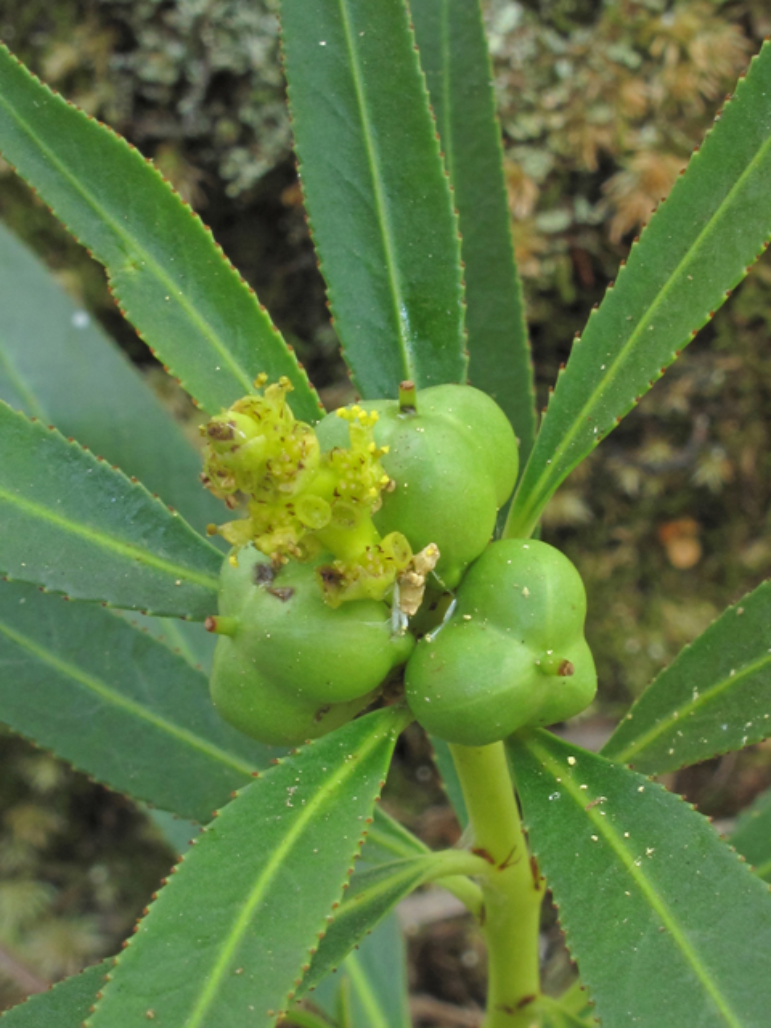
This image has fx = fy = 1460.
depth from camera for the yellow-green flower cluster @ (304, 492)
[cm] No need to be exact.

approximately 7 cm

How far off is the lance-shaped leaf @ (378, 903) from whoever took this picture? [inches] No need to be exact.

approximately 4 in

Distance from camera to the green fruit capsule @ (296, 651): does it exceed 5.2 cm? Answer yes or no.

yes

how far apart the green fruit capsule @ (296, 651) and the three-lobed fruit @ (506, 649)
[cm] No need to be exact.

approximately 1 cm

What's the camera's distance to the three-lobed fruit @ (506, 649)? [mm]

approximately 79 mm

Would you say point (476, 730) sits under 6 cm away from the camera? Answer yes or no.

no

